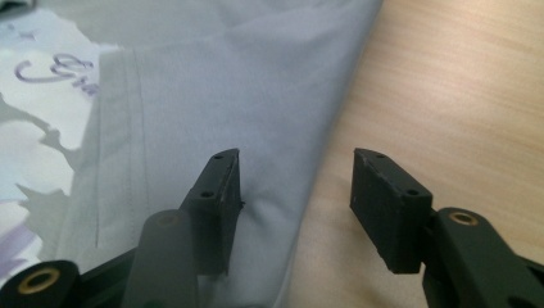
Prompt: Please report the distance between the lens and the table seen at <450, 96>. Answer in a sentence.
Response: Measured from the camera, the table seen at <450, 96> is 14.0 cm away.

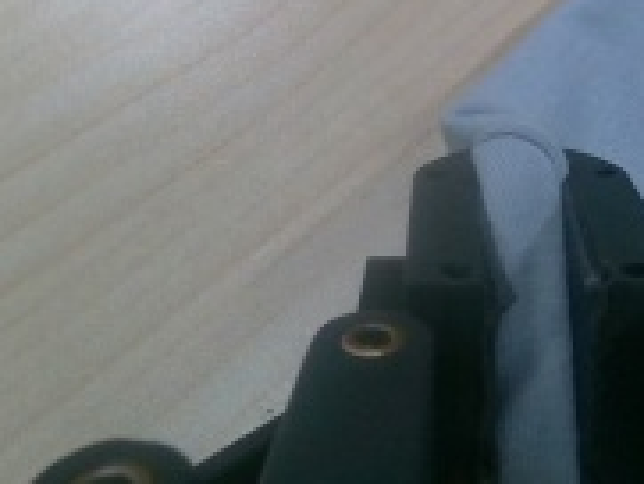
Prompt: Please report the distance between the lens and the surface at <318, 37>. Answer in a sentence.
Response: Measured from the camera, the surface at <318, 37> is 13.7 cm away.

